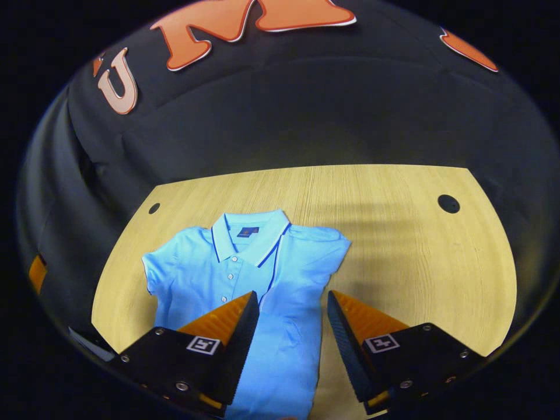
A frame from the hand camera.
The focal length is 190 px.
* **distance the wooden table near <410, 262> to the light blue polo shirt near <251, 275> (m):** 0.253
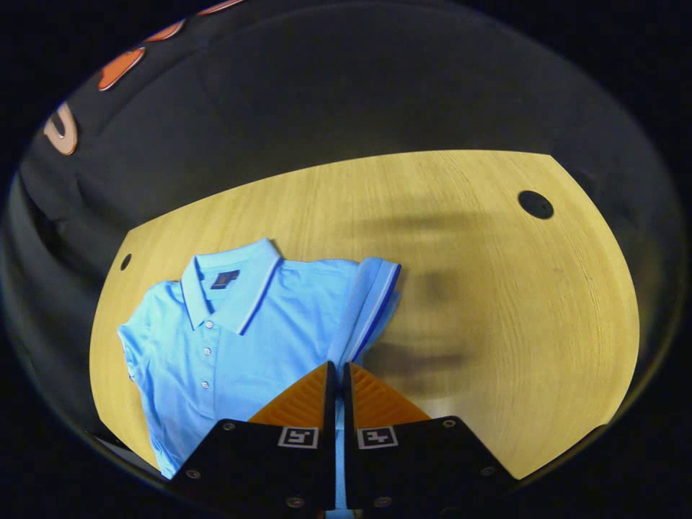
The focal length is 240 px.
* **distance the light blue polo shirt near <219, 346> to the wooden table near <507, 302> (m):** 0.294
